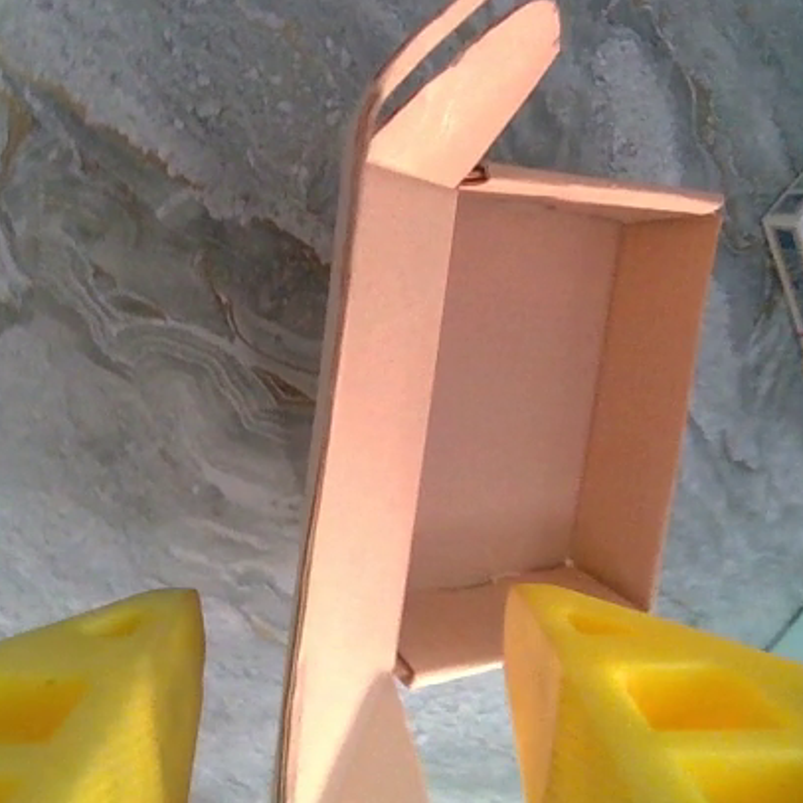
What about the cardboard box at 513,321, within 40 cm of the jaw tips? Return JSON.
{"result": true}
